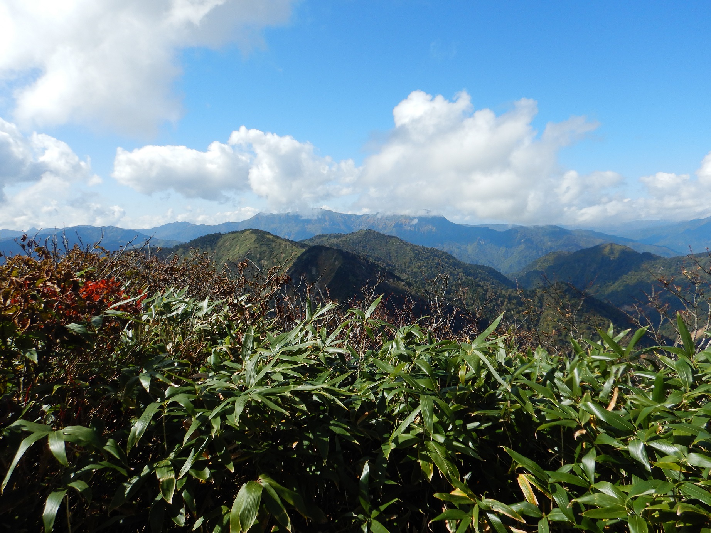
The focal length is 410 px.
- What width must the gripper clear to close on the green bamboo leaf at x=607, y=416? Measure in mm. A rough figure will do. Say it as you would aloud.
- thirty-five millimetres
- Camera-to-green bamboo leaf at x=607, y=416 range? Measure in mm. A rough figure will do. Say it as you would aloud.
- one thousand one hundred seventy millimetres
